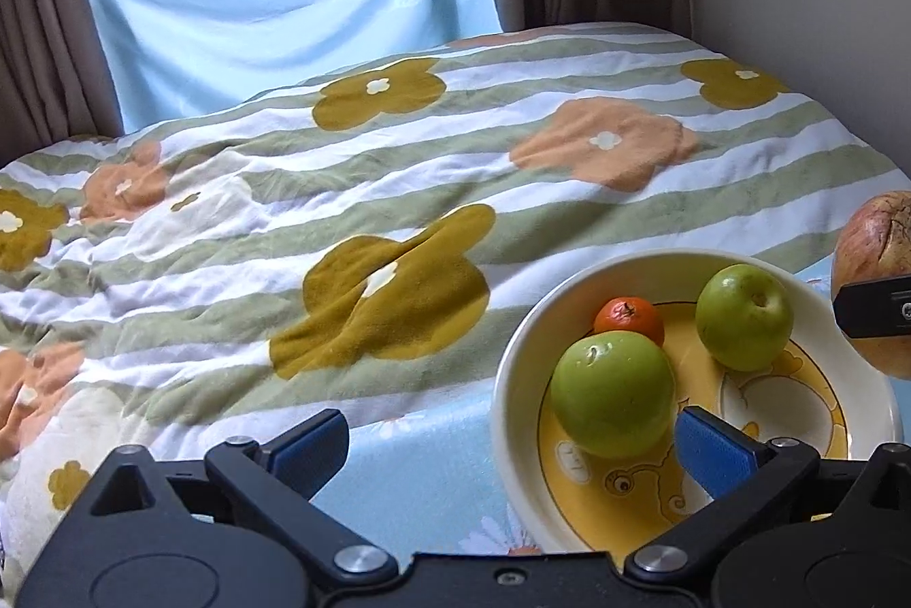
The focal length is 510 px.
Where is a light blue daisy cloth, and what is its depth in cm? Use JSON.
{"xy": [418, 485], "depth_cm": 22.7}
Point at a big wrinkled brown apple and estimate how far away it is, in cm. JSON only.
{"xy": [902, 233], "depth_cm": 13.3}
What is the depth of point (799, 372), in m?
0.24
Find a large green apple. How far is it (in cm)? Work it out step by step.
Position in the image: (611, 386)
Endpoints: (600, 334), (627, 457)
Span in the image = sqrt((627 - 600)^2 + (457 - 334)^2) = 126 px
Physical span ≈ 5.3 cm
Depth = focal length * physical span / span in the image = 510 * 5.3 / 126 = 21.5 cm
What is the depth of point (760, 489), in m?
0.08
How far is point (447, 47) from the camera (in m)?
1.04
